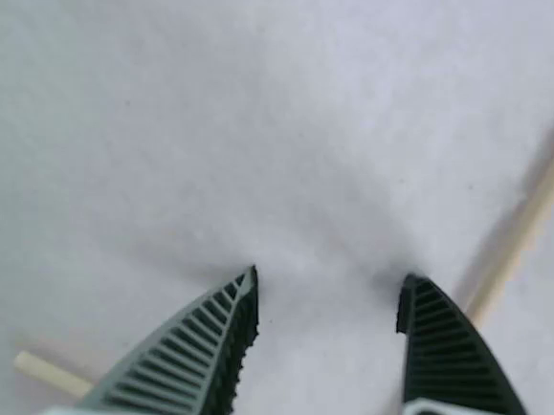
1. depth check: point (444, 372) beyond point (354, 199)? Answer yes or no.
no
2. in the picture how much farther away point (190, 289) is than point (498, 79)
Use centimetres. No need to be exact.
3 cm
3. What's the range from the camera to the loose chopstick at (527, 219), in centimetres? No need to be exact.
13 cm
4. Estimate how far from the lens point (396, 256) is. Use centimetres. No need to be exact.
14 cm
5. What's the camera's distance to point (498, 279), in centimetres? No need to be exact.
14 cm
6. What's the as-the-crow-flies distance from the loose chopstick at (527, 219) to point (371, 118), in centimetres? No need to be exact.
6 cm
7. So how far away from us is point (371, 118) in this picture, in centimetres? No need to be exact.
12 cm
